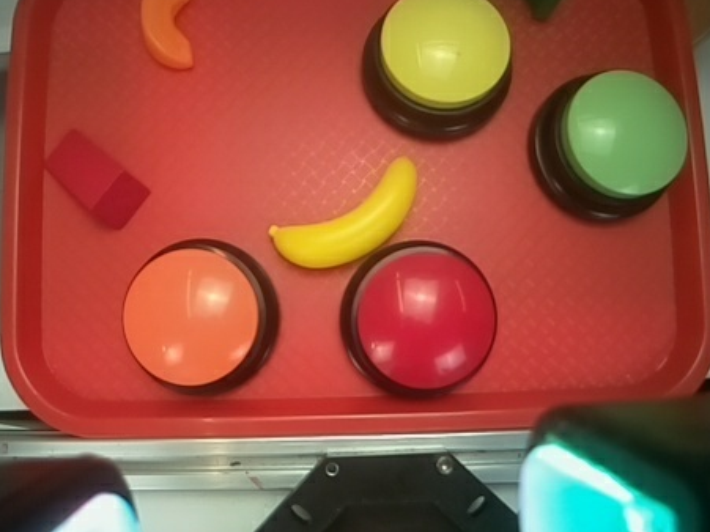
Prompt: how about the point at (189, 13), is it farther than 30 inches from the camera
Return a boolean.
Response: False

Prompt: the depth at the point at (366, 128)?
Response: The depth of the point at (366, 128) is 12.5 inches.

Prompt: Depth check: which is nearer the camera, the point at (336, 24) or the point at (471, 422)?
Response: Of the point at (336, 24) and the point at (471, 422), nearest the camera position is the point at (471, 422).

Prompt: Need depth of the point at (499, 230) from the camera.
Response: From the lens, the point at (499, 230) is about 12.1 inches away.

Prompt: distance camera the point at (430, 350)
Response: The camera's distance to the point at (430, 350) comes out to 10.4 inches.

